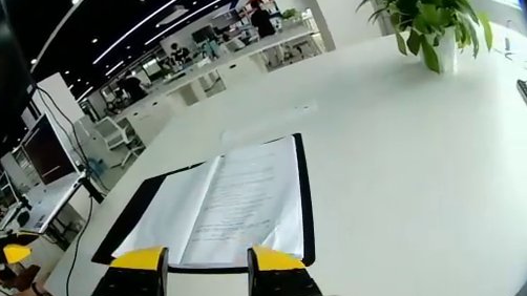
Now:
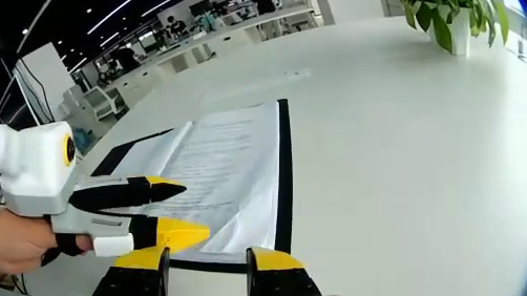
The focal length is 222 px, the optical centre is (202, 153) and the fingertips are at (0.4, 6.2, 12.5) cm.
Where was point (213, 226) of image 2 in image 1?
[256, 240]
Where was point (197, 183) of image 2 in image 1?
[238, 208]
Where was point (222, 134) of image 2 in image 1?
[250, 167]
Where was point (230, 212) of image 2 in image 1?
[268, 228]
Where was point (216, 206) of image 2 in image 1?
[257, 224]
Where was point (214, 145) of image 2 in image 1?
[246, 177]
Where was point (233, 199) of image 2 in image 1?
[269, 219]
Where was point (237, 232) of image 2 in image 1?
[276, 242]
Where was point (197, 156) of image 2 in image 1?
[233, 187]
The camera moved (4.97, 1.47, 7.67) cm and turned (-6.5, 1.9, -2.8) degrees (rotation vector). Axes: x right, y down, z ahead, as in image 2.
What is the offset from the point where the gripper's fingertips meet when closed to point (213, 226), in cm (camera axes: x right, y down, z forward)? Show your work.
Match in image 1: (256, 240)
Lens distortion: too large to triangulate
Depth by eye ≈ 21.7 cm
Right of the camera ≈ 1.2 cm
Down from the camera ≈ 7.4 cm
From the fingertips = (right, down, depth) - fingertips = (1.2, 7.4, 21.7) - (0.4, 6.2, 12.5) = (0.8, 1.2, 9.2) cm
Would the fingertips close on that exact spot? no
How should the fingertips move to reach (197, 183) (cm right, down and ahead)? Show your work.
Match in image 1: (238, 208)
Lens distortion: small
Without the rotation = (238, 208) rotated by (6.5, -1.9, 2.8) degrees = (228, 183)
Shift in x = 228 - 197 = 31 px
Pixels from centre = 228 - 202 = 26 px
Depth = (focal length × move right - pixels from centre × move ahead) / shift = (222 × 4.97 - 26 × 7.67) / 31 = (1103.34 - 199.42) / 31 = 903.92 / 31 = 29.2 cm
Right of the camera = (x - centre x) × depth / focal length = (197 - 202) × 29.2 / 222 = -0.7 cm
Down from the camera = (y - centre y) × depth / focal length = (183 - 153) × 29.2 / 222 = 3.9 cm
From the fingertips = (right, down, depth) - fingertips = (-0.7, 3.9, 29.2) - (0.4, 6.2, 12.5) = (-1.1, -2.3, 16.7) cm
Would the fingertips close on that exact spot? no
